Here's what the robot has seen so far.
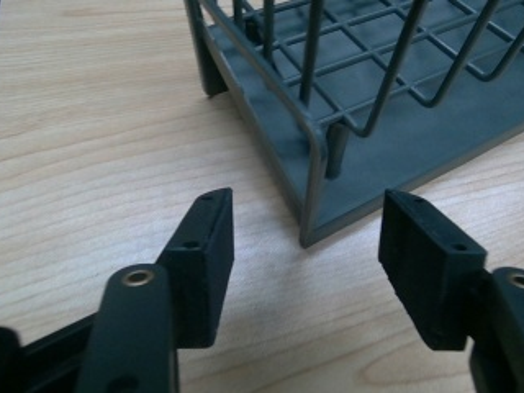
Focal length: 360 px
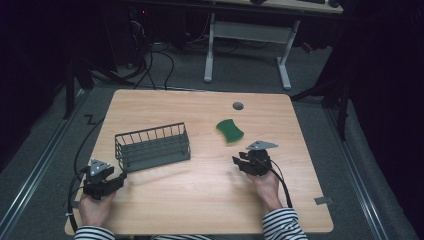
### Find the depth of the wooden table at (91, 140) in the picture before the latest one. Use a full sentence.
The wooden table at (91, 140) in the picture before the latest one has a depth from the camera of 166 millimetres.

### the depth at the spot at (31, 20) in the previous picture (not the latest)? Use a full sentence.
The distance between the lens and the spot at (31, 20) in the previous picture (not the latest) is 208 millimetres.

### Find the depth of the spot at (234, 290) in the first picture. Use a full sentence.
The image puts the spot at (234, 290) in the first picture at a depth of 131 millimetres.

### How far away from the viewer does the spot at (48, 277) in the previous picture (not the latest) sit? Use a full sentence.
Seen from the camera, the spot at (48, 277) in the previous picture (not the latest) lies at a depth of 134 millimetres.

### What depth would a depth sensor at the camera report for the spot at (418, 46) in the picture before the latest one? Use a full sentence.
The range from the camera to the spot at (418, 46) in the picture before the latest one is 161 millimetres.

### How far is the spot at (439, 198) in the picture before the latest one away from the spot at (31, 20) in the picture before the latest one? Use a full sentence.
Measured in 3D, the distance from the spot at (439, 198) in the picture before the latest one to the spot at (31, 20) in the picture before the latest one is 240 millimetres.

